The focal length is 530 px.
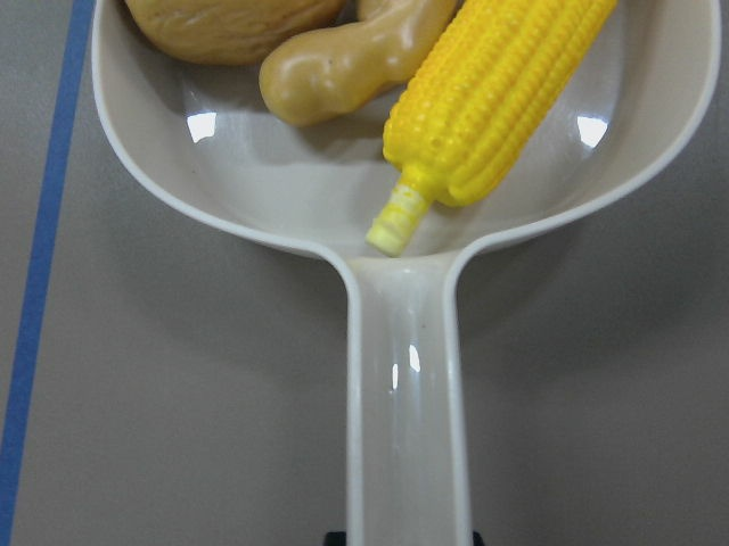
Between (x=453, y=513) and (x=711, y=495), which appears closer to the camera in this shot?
(x=453, y=513)

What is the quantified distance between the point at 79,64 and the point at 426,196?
0.585 ft

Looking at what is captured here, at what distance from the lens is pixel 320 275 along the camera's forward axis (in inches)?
8.69

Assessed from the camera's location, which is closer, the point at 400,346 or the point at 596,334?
the point at 400,346

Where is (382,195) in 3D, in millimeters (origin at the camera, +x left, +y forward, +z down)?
(-7, 222, -34)

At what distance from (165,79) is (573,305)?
0.194 m

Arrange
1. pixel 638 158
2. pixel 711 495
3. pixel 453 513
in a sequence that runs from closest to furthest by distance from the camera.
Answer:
1. pixel 453 513
2. pixel 638 158
3. pixel 711 495

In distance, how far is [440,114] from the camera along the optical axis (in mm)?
181

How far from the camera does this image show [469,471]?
20.5 centimetres

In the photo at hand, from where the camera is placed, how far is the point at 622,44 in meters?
0.217

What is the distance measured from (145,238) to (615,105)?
204mm

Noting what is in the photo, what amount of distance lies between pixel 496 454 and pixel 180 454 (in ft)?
0.410

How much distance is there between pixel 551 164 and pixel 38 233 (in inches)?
8.76

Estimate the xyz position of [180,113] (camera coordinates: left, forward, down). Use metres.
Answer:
(0.079, 0.227, -0.070)

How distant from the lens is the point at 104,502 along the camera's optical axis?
0.695 feet

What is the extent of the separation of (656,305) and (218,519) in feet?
0.632

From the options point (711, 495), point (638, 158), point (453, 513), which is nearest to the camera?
point (453, 513)

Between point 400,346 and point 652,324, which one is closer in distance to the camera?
point 400,346

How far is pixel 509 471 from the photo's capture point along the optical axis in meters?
0.204

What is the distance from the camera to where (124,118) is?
18.9 centimetres

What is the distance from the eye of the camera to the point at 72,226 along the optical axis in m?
0.232

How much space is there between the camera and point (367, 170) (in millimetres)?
224

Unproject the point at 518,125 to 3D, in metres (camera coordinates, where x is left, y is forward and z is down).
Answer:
(-0.054, 0.187, -0.053)
